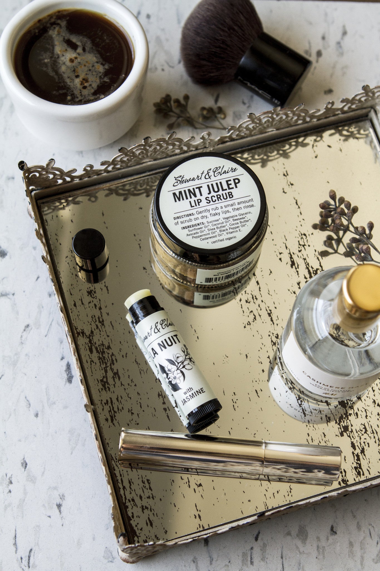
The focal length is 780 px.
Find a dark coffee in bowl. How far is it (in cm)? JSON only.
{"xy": [73, 57], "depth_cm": 36.5}
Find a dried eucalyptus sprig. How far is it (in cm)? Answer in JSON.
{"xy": [186, 115], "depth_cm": 39.8}
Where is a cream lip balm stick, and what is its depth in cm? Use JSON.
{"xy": [173, 360], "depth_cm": 32.7}
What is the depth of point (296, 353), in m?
0.315
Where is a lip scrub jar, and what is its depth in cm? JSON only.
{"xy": [206, 228], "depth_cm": 32.7}
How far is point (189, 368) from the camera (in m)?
0.327
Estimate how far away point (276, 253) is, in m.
0.365
